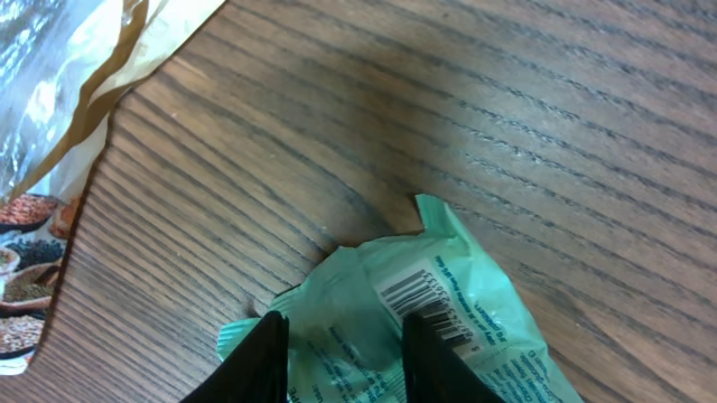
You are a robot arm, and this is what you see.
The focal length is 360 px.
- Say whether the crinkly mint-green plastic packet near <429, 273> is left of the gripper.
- no
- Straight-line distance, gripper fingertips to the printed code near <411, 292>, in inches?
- My estimate: 0.8 in.
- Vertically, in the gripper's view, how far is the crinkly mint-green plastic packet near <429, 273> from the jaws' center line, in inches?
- Nudge it 0.7 in up.
